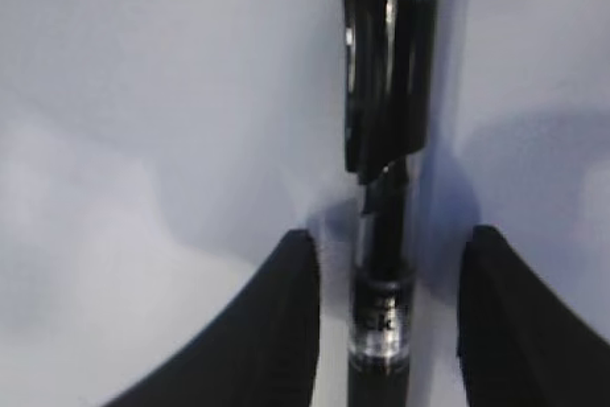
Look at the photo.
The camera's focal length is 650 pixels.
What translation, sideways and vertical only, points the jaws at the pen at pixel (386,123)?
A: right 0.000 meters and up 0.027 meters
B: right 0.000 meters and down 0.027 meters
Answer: A
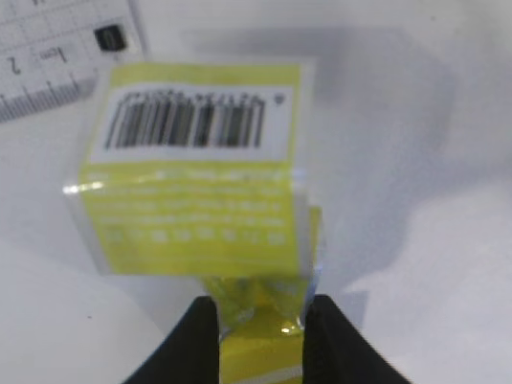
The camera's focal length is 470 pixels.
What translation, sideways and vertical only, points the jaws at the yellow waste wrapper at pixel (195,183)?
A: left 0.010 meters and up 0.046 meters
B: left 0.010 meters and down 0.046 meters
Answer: A
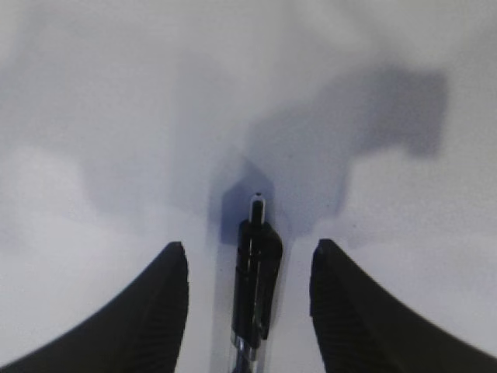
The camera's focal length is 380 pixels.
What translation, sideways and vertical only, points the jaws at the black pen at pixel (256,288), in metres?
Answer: right 0.004 meters and down 0.018 meters
